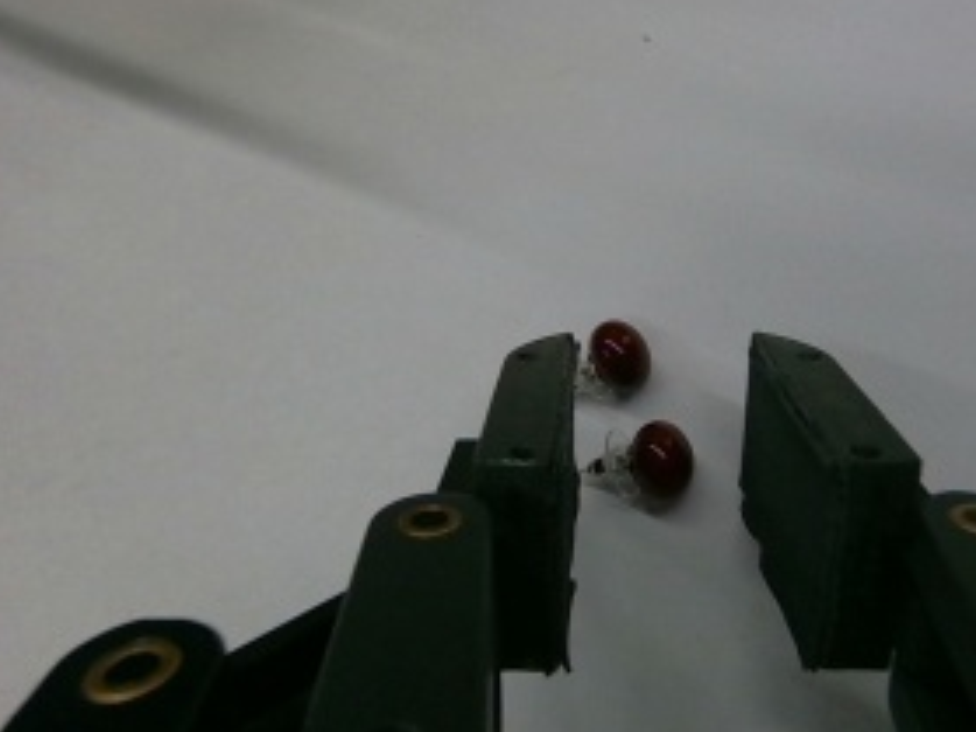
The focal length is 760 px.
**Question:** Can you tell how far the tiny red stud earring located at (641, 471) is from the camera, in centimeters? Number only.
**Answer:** 11.2

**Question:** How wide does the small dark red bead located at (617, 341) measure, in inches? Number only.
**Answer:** 0.4

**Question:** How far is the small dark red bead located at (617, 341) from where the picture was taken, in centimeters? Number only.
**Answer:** 11.7

